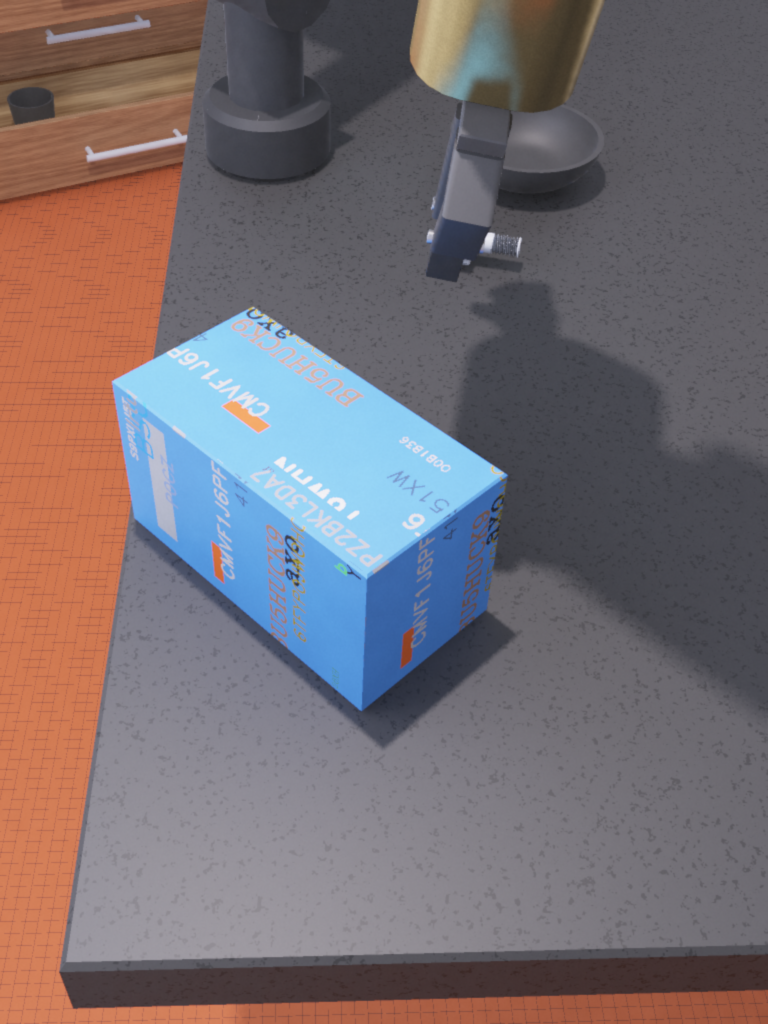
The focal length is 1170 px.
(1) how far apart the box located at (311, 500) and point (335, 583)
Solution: 2.7 centimetres
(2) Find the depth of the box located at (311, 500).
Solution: 36.8 centimetres
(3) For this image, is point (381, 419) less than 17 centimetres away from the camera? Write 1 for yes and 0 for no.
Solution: 0
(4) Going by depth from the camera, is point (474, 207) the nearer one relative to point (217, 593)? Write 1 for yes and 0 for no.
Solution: 1
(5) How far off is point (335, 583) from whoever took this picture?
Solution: 36.3 centimetres
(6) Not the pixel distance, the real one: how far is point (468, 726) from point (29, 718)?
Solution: 90.5 centimetres
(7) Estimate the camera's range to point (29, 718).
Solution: 119.9 centimetres
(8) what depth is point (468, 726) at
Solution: 39.4 centimetres
